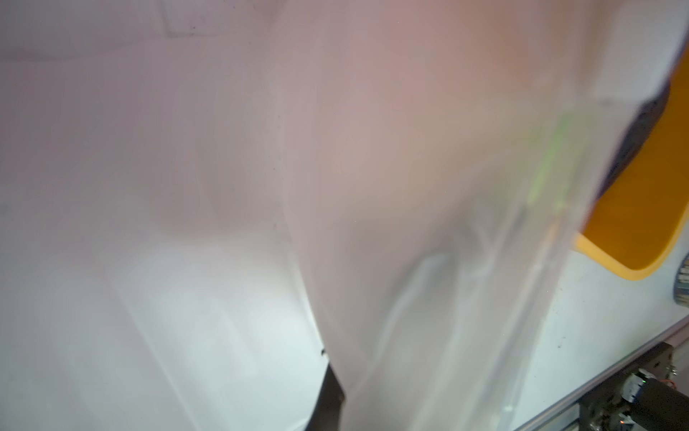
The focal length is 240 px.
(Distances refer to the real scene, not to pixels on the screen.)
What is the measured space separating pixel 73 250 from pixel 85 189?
30 millimetres

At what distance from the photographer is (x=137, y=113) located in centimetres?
12.4

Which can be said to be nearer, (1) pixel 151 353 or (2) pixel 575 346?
(1) pixel 151 353

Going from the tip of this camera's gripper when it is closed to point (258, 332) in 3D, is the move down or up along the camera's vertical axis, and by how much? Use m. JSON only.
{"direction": "down", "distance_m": 0.025}

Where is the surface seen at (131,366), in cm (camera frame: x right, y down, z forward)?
(-12.3, 8.4, 13.8)

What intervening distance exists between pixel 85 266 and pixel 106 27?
0.367 ft

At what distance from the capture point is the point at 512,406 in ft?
0.894

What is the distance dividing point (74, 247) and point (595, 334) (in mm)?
506

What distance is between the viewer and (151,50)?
122 mm

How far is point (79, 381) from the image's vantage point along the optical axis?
131mm

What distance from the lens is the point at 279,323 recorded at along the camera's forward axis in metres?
0.165

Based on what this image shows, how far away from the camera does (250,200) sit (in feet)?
0.484

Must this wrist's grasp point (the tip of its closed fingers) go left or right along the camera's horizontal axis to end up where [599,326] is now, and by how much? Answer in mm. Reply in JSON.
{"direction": "right", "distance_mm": 322}

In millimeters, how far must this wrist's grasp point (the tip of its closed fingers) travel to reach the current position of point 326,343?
94

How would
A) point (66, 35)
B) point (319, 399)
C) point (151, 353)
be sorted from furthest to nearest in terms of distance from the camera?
point (151, 353) → point (66, 35) → point (319, 399)

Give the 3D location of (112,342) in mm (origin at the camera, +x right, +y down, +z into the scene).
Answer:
(-129, 68, 133)

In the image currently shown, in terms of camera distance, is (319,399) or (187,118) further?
(187,118)

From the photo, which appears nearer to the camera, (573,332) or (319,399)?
(319,399)

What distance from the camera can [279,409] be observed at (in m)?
0.175

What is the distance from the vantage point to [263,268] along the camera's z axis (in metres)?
0.156

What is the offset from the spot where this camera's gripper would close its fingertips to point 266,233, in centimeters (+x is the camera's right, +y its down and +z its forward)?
(-5.0, -3.7, 5.8)

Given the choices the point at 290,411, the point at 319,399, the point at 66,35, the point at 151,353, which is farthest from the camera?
the point at 290,411

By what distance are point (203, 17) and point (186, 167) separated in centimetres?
7.4

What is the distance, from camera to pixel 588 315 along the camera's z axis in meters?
0.292

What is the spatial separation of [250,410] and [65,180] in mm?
168

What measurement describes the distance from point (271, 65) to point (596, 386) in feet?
1.702

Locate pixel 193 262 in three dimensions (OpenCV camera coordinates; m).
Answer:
(-0.090, 0.028, 0.142)
